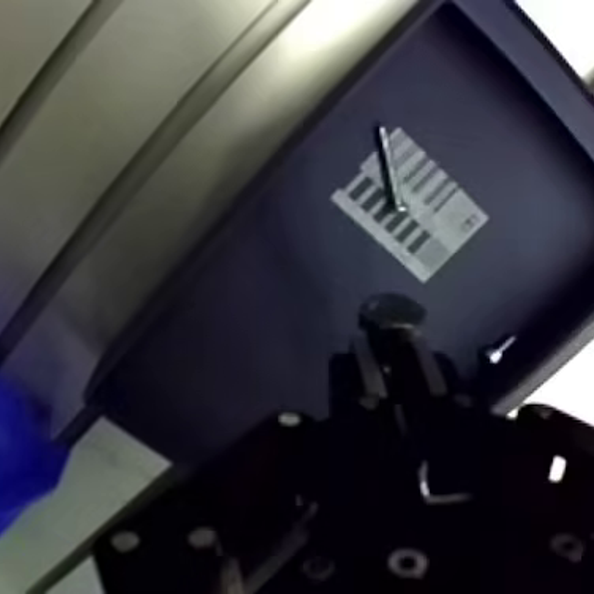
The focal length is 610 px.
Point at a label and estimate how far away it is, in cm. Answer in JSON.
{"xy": [422, 234], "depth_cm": 22.0}
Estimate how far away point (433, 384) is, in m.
0.148
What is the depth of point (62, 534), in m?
0.296
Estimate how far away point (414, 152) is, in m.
0.207
